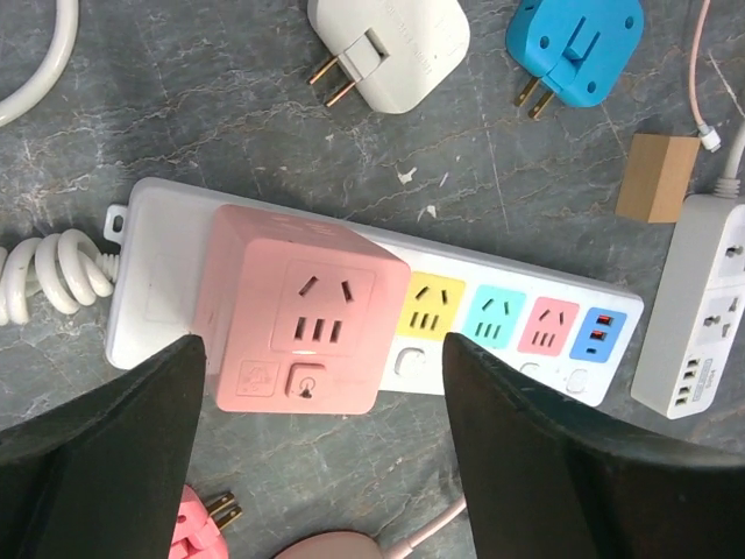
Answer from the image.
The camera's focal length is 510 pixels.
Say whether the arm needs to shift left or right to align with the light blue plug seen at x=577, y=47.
right
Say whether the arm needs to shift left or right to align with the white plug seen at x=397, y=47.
right
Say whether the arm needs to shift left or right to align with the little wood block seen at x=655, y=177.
right
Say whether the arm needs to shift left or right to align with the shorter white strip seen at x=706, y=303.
right
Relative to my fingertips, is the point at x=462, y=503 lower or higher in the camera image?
lower
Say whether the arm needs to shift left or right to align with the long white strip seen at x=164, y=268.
left
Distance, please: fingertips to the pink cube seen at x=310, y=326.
1.6 centimeters
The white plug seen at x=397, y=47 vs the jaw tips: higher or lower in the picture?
higher
